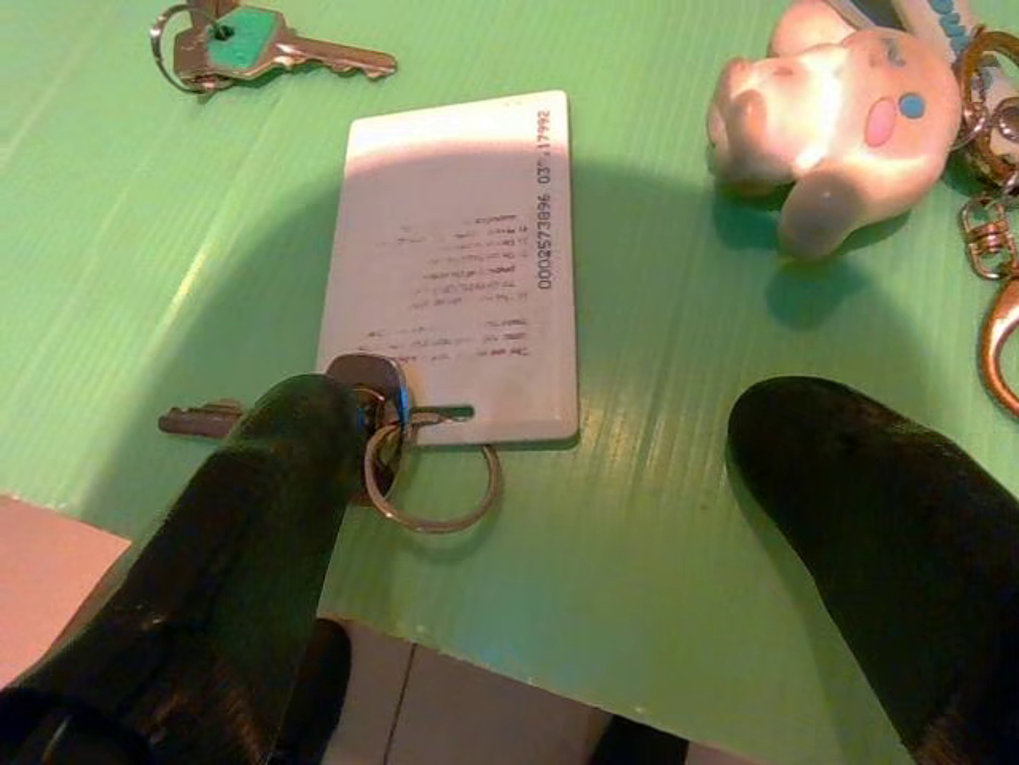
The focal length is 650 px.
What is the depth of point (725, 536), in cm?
10.2
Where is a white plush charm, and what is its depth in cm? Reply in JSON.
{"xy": [812, 129], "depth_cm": 10.4}
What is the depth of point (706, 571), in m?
0.100
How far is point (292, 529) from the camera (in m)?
0.073
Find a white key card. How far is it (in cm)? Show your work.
Pixel: (454, 254)
Opposite edges: (328, 275), (571, 266)
Size in pixels = sqrt((571 - 328)**2 + (275 - 266)**2) = 243 px
Real size ~ 4.8 cm
Depth = focal length * real size / size in pixels = 650 * 4.8 / 243 = 12.8 cm
